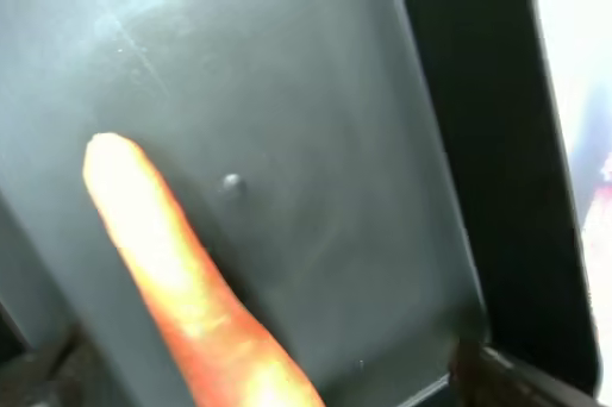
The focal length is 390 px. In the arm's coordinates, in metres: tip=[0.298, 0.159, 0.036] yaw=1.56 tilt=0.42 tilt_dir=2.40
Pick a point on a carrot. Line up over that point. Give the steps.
Carrot: pixel (251, 388)
Where the gripper would land: (247, 320)
Error right in the image ≈ 0.000 m
Error up in the image ≈ -0.019 m
Image right, in the arm's axes = (cos(yaw), sin(yaw)) = (cos(1.56), sin(1.56)) = (0.011, 1.000)
Image up, in the arm's axes = (-sin(yaw), cos(yaw)) = (-1.000, 0.011)
Move = error right * image right + error up * image up = 0.000 * (0.011, 1.000) + (-0.019) * (-1.000, 0.011) = (0.019, 0.000) m
New position = tip + move = (0.298, 0.159) + (0.019, 0.000) = (0.317, 0.159) m
Length of the move = sqrt(0.019^2 + 0.000^2) = 0.019 m
Lined up to begin with (within 0.02 m)? 0.019 < 0.02, so yes
